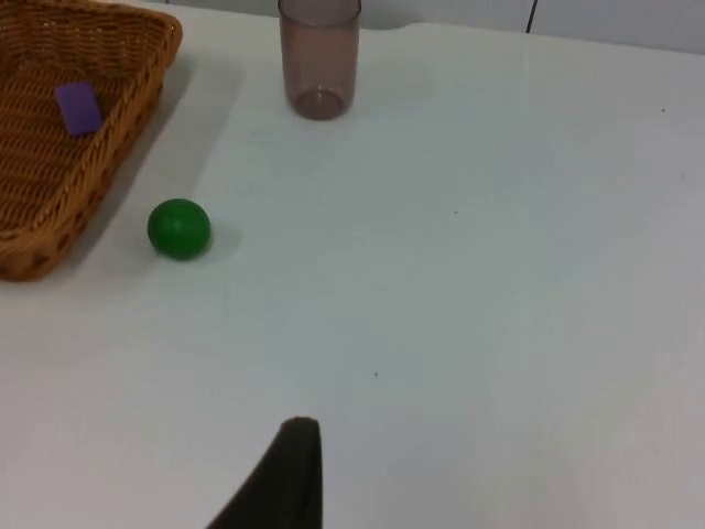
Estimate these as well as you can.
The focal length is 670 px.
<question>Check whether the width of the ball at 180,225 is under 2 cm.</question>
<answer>no</answer>
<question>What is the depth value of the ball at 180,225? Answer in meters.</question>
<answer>I'd estimate 0.480 m.</answer>
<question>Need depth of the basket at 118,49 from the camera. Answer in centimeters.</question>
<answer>Approximately 62.0 cm.</answer>
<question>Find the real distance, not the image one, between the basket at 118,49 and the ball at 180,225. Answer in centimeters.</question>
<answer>They're about 24.0 cm apart.</answer>
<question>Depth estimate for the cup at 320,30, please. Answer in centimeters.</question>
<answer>I'd estimate 53.8 cm.</answer>
